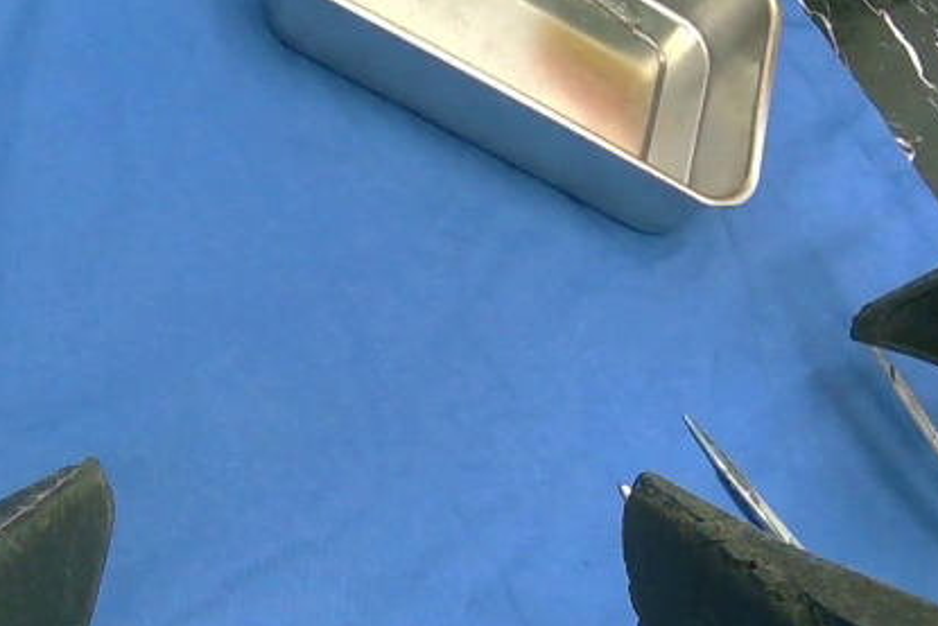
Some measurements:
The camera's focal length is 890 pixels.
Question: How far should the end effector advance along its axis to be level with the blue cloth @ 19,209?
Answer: Approx. 16.9 centimeters.

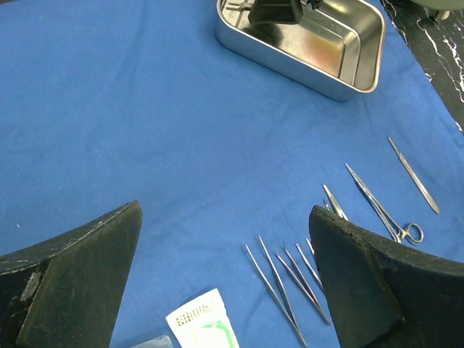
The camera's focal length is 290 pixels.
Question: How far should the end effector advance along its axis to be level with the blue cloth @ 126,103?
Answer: Approx. 19.1 centimeters.

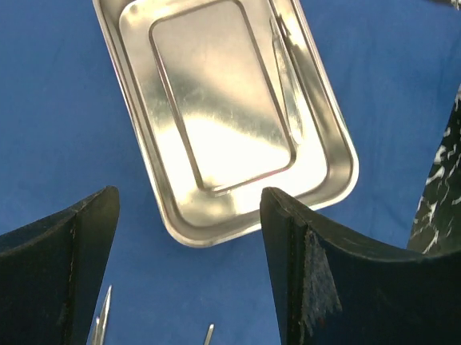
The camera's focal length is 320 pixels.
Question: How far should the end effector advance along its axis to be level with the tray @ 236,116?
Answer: Approx. 13.0 centimeters.

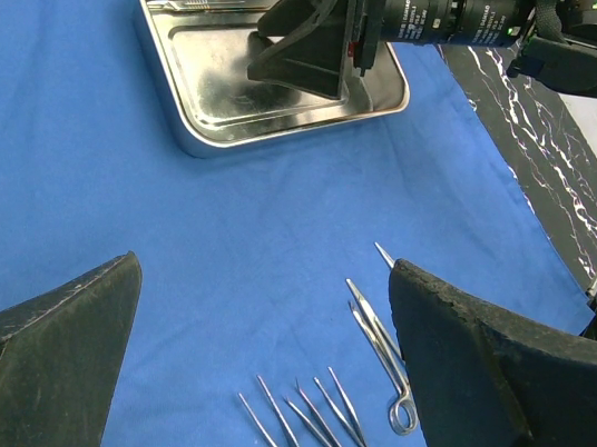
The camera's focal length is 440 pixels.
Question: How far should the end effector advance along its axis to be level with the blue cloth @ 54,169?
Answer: Approx. 13.2 centimeters.

